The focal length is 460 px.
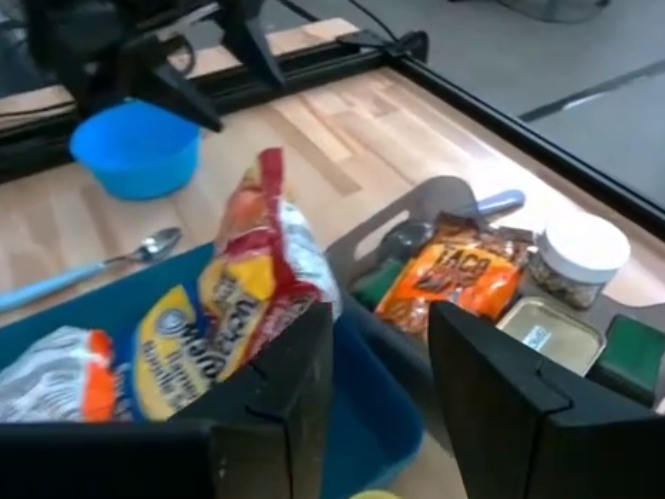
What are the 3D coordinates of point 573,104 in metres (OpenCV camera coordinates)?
(1.199, -0.720, 2.251)

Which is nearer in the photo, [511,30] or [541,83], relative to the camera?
[541,83]

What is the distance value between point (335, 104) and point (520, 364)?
1.761 ft

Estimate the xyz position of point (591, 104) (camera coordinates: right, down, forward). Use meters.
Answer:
(1.297, -0.724, 2.257)

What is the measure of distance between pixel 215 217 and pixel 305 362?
375 millimetres

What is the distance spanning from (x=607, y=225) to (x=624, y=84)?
2.681 meters

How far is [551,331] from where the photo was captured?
240 millimetres

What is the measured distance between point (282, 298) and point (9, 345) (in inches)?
6.98

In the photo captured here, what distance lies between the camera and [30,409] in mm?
218

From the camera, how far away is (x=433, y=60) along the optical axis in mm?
2569

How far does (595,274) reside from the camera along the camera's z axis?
9.50 inches

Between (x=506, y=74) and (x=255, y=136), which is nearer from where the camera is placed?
(x=255, y=136)

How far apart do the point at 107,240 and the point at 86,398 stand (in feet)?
0.728

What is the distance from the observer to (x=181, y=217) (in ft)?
1.417

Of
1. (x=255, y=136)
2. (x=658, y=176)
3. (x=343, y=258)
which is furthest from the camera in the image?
(x=658, y=176)

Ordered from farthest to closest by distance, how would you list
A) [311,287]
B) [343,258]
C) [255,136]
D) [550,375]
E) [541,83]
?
[541,83] → [255,136] → [343,258] → [311,287] → [550,375]

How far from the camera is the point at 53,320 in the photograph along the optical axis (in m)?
0.285

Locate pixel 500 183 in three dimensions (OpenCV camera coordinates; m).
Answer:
(0.169, -0.067, 0.460)

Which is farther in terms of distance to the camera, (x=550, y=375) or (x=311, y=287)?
(x=311, y=287)

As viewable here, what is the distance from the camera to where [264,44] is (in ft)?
1.200

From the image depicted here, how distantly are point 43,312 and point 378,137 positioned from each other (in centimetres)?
36.7

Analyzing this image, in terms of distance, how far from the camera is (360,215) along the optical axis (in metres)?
0.429

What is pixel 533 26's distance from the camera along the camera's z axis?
2898mm
